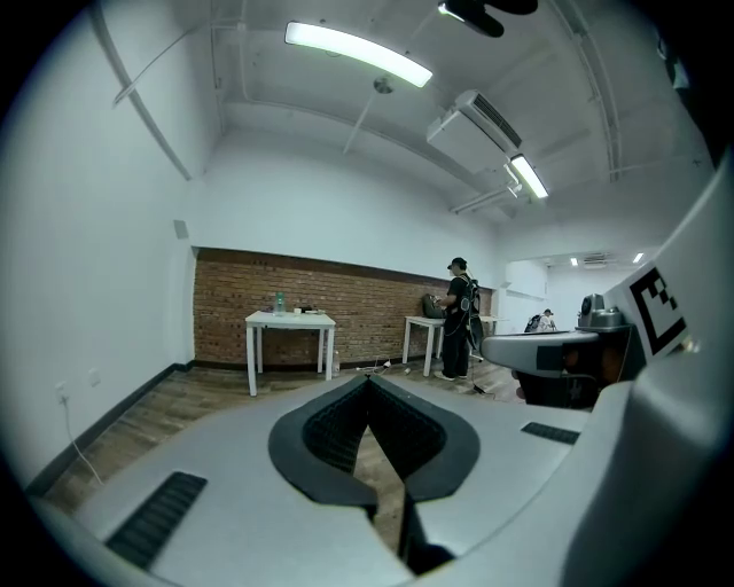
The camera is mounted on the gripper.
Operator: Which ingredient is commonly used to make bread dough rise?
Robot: Yeast
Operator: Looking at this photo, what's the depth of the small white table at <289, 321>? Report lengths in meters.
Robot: Around 1.50 metres
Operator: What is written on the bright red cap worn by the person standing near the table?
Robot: The cap worn by that person is black rather than red, and no writing can be made out on it.
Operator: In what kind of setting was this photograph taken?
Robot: It was taken indoors, in a sparsely furnished room with white upper walls and a wood-look floor.
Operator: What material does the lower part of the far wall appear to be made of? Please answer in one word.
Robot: Brick
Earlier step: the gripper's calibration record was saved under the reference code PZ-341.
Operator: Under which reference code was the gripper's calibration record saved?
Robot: PZ-341
